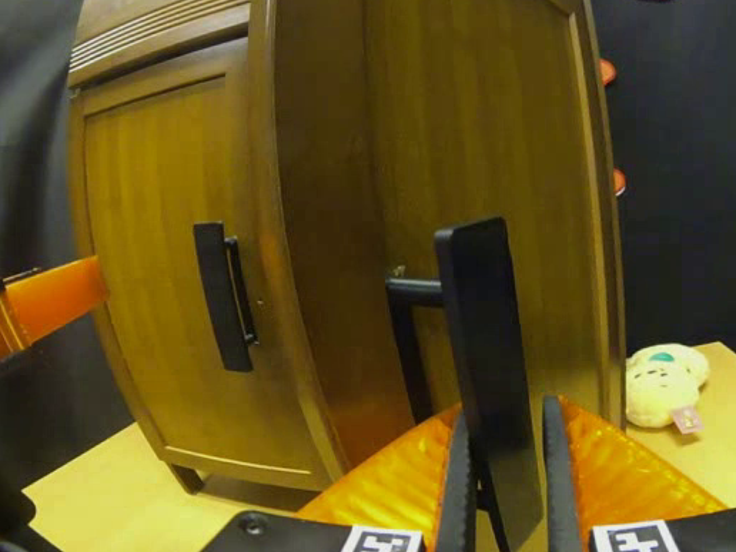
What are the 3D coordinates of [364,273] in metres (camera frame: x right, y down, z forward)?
(-0.001, -0.001, 0.141)

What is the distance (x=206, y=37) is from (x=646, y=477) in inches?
18.59

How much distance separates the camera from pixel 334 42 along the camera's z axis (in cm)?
12.3

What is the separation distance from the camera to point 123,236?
451 millimetres

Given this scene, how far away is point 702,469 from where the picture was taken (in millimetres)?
405

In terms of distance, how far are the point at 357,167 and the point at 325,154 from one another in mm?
13

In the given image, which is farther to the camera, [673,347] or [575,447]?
[673,347]

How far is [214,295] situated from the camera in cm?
39.5

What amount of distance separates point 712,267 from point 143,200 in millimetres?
942

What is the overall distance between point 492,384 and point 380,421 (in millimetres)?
46

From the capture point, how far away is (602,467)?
91 mm

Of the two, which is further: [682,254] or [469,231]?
[682,254]

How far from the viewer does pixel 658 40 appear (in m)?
0.633

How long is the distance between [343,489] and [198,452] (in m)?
0.506

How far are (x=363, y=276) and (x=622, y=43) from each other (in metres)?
0.865

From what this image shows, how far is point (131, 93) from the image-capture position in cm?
40.8

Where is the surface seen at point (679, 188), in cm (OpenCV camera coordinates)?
(58.0, -17.5, 69.4)

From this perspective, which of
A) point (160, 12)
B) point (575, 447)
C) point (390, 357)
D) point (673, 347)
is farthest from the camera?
point (673, 347)

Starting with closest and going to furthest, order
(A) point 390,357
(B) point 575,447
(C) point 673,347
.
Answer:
(B) point 575,447 < (A) point 390,357 < (C) point 673,347

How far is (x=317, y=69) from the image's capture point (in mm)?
121

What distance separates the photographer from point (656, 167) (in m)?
0.702

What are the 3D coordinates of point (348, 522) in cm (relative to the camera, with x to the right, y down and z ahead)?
(-0.9, 6.0, 8.6)

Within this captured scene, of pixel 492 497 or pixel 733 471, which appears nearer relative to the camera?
pixel 492 497
